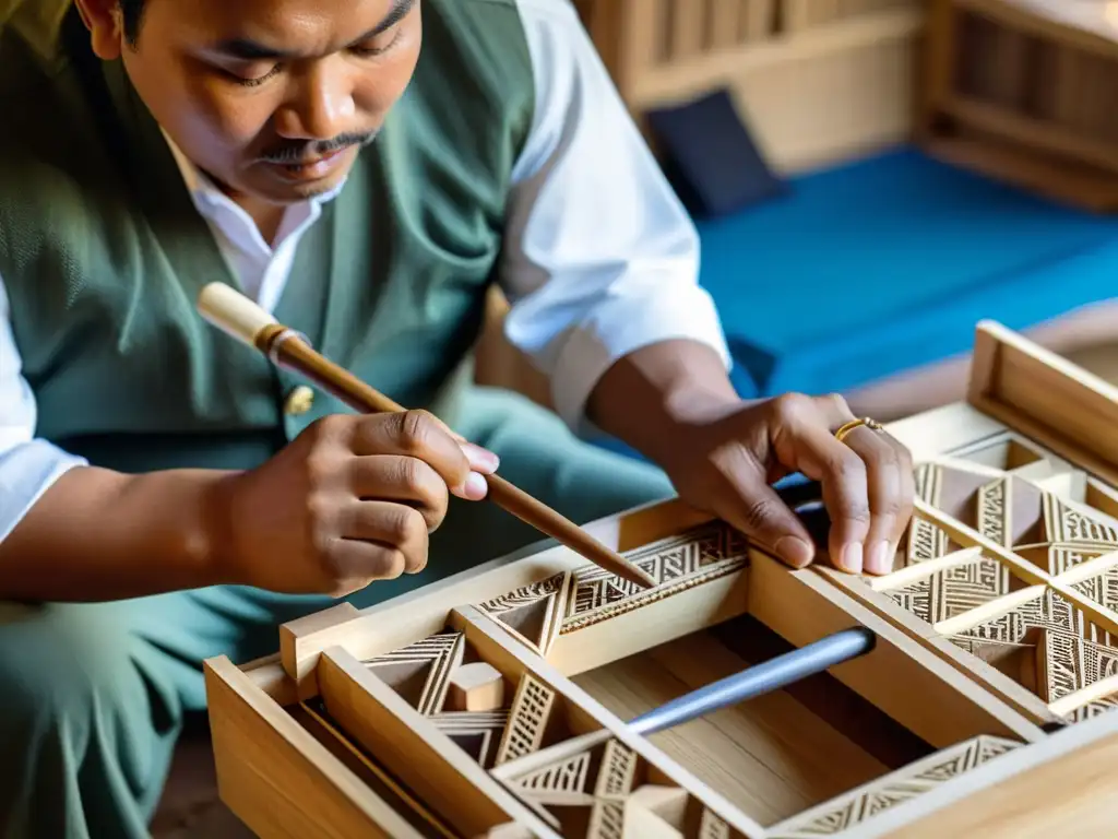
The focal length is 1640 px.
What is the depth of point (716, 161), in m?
2.57
